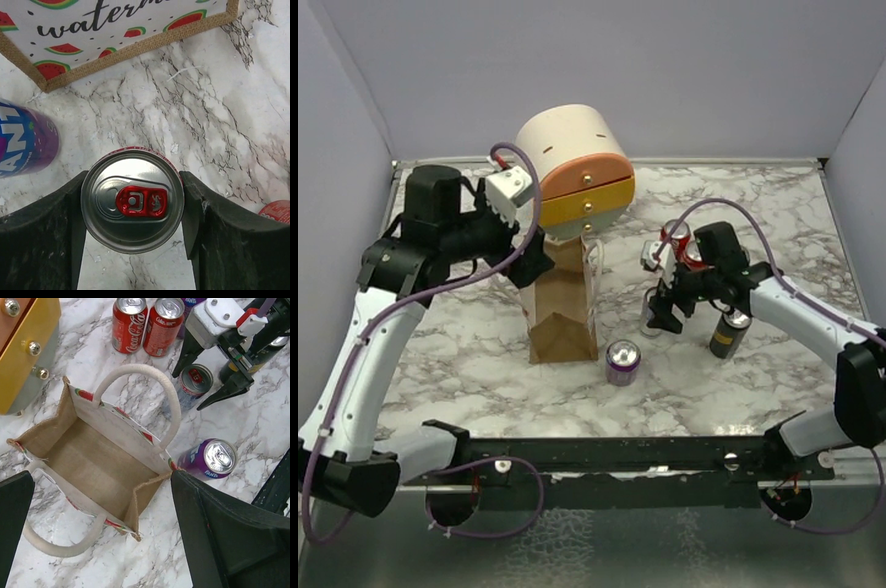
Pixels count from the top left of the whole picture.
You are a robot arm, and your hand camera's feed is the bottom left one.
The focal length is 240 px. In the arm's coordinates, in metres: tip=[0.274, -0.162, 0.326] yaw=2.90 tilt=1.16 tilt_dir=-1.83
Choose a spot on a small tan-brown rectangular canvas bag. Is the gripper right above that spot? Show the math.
Small tan-brown rectangular canvas bag: pixel (99, 458)
Going straight down, the gripper lands at: (103, 502)
Gap right in the image ≈ -0.009 m
Gap up in the image ≈ 0.082 m
Image right, in the arm's axes = (cos(yaw), sin(yaw)) = (cos(2.90), sin(2.90)) = (-0.971, 0.239)
Image up, in the arm's axes = (-sin(yaw), cos(yaw)) = (-0.239, -0.971)
Move = gap right * image right + gap up * image up = -0.009 * (-0.971, 0.239) + 0.082 * (-0.239, -0.971) = (-0.011, -0.082) m
Goal = tip + move = (0.274, -0.162) + (-0.011, -0.082) = (0.263, -0.244) m
Distance to move = sqrt((-0.011)^2 + (-0.082)^2) = 0.083 m
Lined up (within 0.02 m)? 0.083 >= 0.02, so no
